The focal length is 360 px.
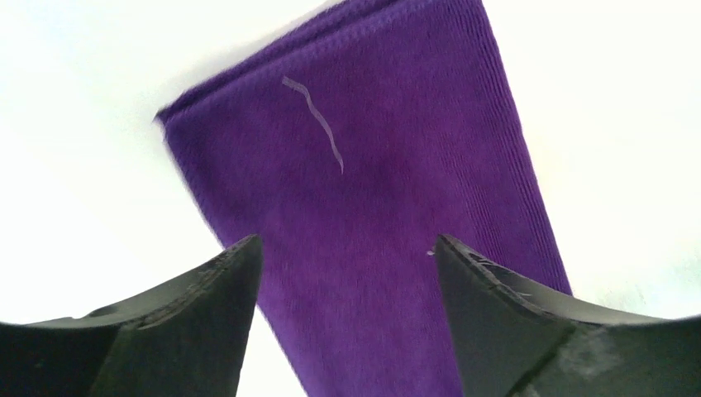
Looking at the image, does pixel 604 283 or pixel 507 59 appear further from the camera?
pixel 604 283

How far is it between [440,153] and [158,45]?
0.13 m

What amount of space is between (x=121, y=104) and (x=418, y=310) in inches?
6.89

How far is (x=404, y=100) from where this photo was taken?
6.18 inches

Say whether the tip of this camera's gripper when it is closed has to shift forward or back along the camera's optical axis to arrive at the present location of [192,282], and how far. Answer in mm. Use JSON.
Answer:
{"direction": "back", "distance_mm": 55}

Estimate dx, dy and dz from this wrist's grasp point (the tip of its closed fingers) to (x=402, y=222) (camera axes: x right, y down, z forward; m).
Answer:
(0.026, -0.006, 0.025)

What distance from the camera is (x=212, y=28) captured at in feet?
0.50

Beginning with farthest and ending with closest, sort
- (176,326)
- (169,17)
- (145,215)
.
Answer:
1. (145,215)
2. (169,17)
3. (176,326)

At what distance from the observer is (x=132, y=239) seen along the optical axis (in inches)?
6.96

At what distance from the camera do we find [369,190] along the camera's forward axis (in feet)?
0.55

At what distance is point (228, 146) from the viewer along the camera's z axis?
162 millimetres

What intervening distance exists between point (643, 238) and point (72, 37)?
28.9cm

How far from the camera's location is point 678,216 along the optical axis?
7.10 inches

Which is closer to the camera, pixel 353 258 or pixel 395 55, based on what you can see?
pixel 395 55

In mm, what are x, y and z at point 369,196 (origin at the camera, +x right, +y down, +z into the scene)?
(8, -2, 170)

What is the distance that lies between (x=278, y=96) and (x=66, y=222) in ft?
0.41

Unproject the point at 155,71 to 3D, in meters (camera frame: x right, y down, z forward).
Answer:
(-0.087, -0.057, 0.156)

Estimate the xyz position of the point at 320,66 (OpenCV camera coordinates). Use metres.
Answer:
(-0.014, -0.058, 0.154)

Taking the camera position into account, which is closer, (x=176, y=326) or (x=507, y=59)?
(x=176, y=326)

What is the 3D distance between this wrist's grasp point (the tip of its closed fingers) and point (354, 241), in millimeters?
27

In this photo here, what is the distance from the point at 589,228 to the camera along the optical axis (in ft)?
0.59

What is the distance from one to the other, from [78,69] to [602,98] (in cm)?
23.8

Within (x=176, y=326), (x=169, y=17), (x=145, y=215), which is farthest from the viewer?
(x=145, y=215)

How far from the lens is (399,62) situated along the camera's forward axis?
15.3 cm

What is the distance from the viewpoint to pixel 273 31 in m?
0.15

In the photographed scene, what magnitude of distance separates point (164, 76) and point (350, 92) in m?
0.08

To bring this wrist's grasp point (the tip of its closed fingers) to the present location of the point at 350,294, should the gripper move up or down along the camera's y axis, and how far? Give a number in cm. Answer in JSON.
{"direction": "down", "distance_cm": 3.2}
